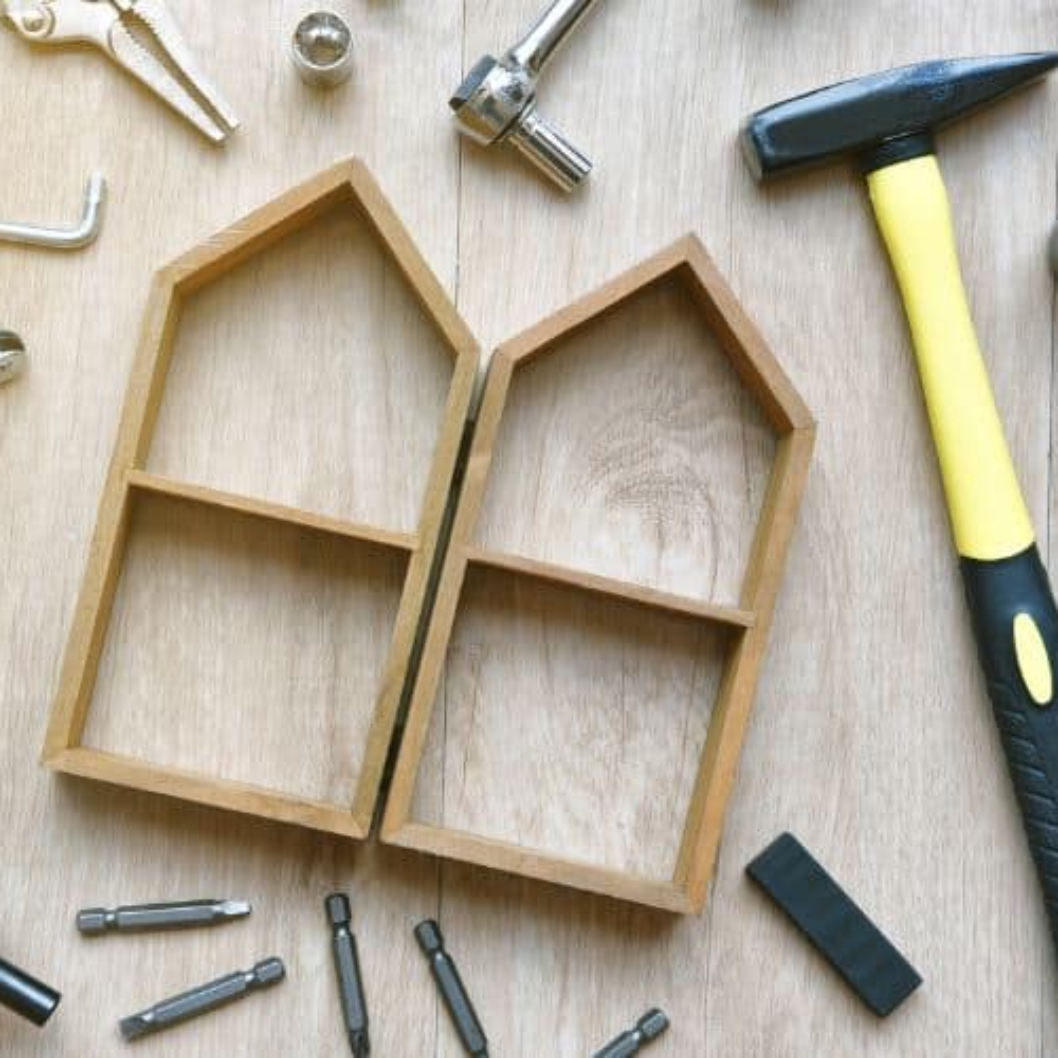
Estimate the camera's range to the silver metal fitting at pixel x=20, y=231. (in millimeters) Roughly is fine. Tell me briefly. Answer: That's 588 mm.
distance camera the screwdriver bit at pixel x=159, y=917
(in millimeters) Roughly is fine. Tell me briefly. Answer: Roughly 580 mm from the viewpoint.
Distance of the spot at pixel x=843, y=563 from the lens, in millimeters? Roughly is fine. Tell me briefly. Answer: Estimated at 599 mm.
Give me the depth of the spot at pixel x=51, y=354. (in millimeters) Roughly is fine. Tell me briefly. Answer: 591 mm from the camera.
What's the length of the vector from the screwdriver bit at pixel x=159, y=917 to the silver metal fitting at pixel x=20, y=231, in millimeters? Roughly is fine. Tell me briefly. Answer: Looks like 202 mm.
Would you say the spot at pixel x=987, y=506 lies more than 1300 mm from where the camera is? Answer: no
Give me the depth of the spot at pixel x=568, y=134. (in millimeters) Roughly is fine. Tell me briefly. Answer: Maybe 598 mm.
